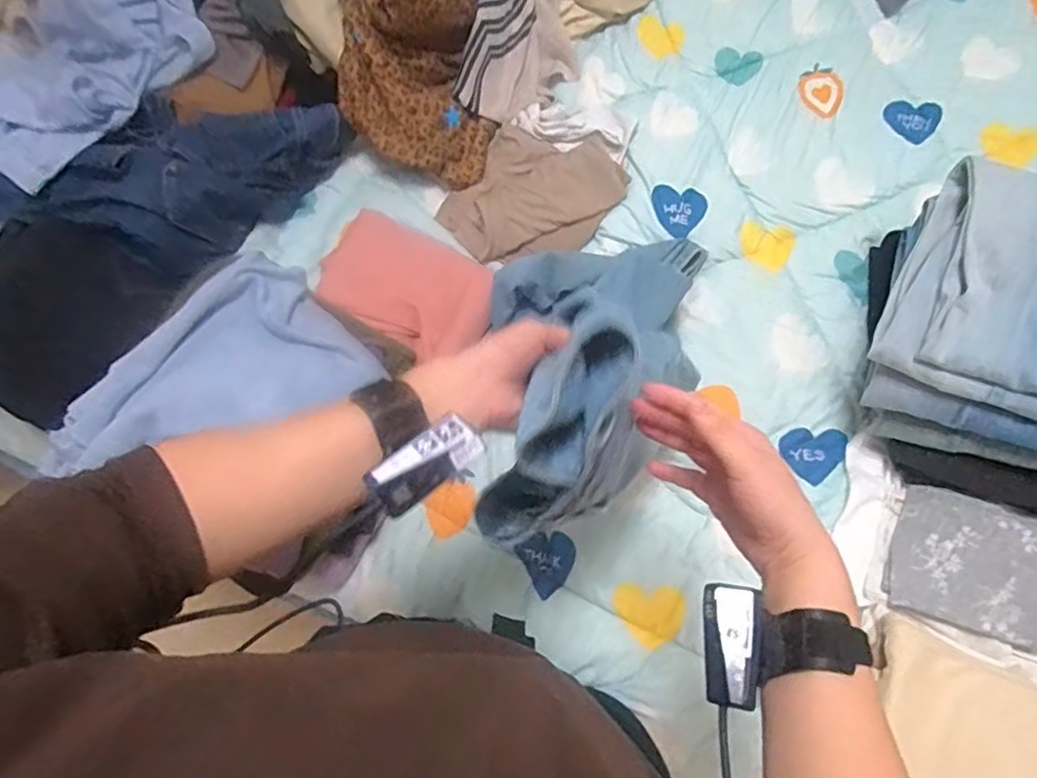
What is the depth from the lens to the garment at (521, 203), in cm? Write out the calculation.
Edge pixels: (448, 194), (626, 194)
Physical size across the line of sight: about 26.7 cm
Apparent size = 626 - 448 = 178 px
Focal length: about 650 px
Depth = focal length * physical size / apparent size = 650 * 26.7 / 178 = 97.5 cm
